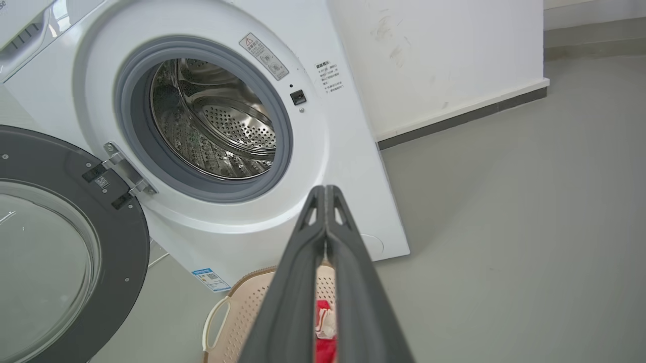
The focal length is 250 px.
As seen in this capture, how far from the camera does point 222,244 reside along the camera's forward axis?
2.101 ft

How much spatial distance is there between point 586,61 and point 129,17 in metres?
1.61

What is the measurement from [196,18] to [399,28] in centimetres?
73.1

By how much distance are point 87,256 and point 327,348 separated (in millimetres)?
496

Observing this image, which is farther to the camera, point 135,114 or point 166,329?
point 166,329

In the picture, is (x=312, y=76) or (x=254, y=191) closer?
(x=312, y=76)

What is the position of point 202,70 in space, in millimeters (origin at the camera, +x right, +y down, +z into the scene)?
(-372, -342, 776)

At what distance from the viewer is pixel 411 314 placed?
0.54m

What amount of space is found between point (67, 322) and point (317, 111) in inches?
23.85

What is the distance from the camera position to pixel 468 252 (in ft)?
1.97

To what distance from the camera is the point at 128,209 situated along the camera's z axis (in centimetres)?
52.2

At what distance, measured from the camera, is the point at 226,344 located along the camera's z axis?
533mm

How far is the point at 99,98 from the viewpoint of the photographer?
45.5 centimetres

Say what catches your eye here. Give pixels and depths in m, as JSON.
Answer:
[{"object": "drum", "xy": [212, 126], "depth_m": 0.873}]

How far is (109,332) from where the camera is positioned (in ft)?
1.57

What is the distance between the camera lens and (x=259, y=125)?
2.866 feet

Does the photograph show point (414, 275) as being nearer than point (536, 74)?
Yes

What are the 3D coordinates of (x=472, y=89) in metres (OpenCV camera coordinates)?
(0.586, -0.346, 0.948)
